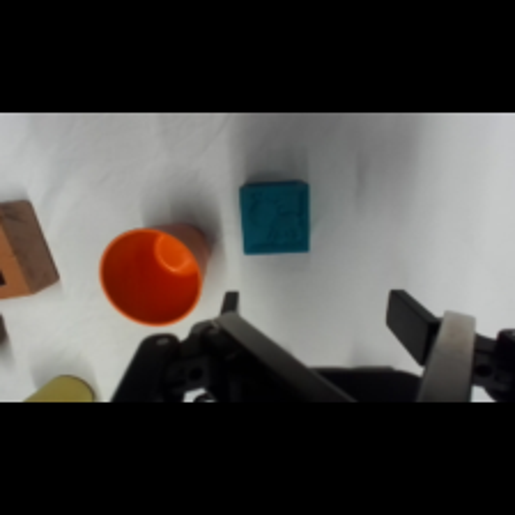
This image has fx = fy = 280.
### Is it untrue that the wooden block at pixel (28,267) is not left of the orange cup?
yes

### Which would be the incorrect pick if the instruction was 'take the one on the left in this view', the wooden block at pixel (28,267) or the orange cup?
the orange cup

